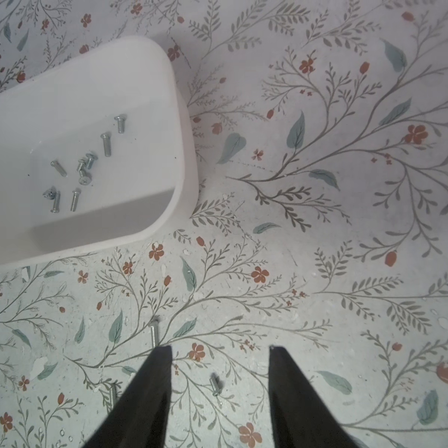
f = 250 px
Prompt: how far left-right is the screw seen at (105, 136) relative to the hand
Measure in mm. Reply in plain English.
Response: Measured sideways from the fingers, the position of the screw seen at (105, 136) is 128 mm to the left.

Prompt: I need the approach-axis distance from the fingertips to the screw seen at (105, 136). Measure in mm. Reply in plain English.
Response: Along the gripper's pointing direction, the screw seen at (105, 136) lies ahead of the fingertips by 224 mm.

